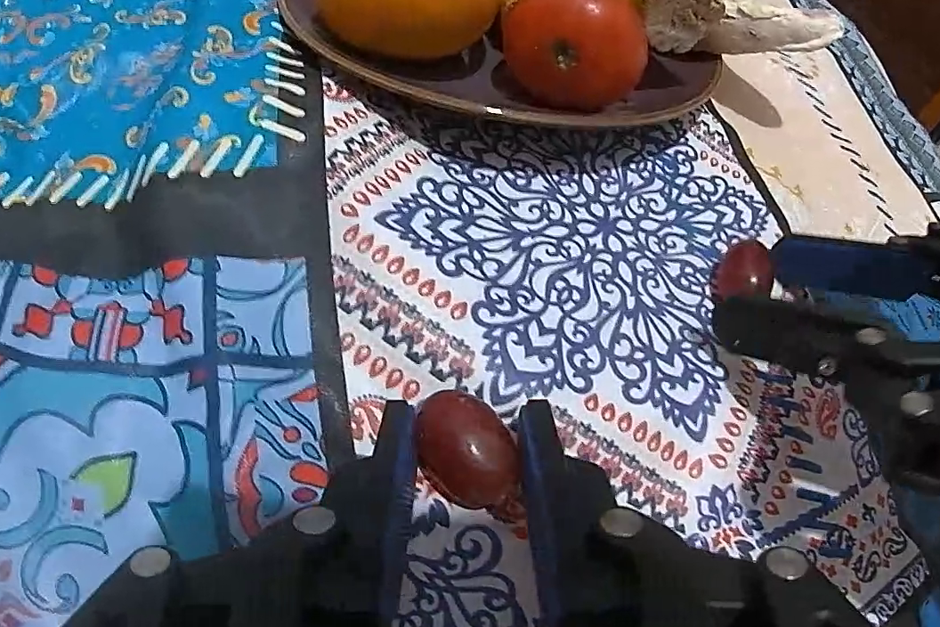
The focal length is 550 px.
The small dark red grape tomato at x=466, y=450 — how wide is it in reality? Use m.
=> 0.020
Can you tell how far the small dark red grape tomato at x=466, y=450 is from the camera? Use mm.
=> 111
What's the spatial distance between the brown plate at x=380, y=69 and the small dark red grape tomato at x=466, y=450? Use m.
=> 0.128
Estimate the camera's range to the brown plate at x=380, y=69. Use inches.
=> 6.9
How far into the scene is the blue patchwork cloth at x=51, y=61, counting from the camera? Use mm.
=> 151
